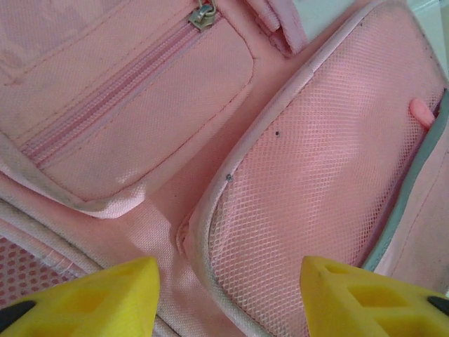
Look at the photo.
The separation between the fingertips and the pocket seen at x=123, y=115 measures 7.3 centimeters.
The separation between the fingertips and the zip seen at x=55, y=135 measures 7.9 centimeters.
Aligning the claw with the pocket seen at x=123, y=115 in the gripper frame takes 4.3 centimeters left and 4.3 centimeters up.
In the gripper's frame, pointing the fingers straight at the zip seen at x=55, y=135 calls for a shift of 6.4 centimeters left and 4.0 centimeters up.
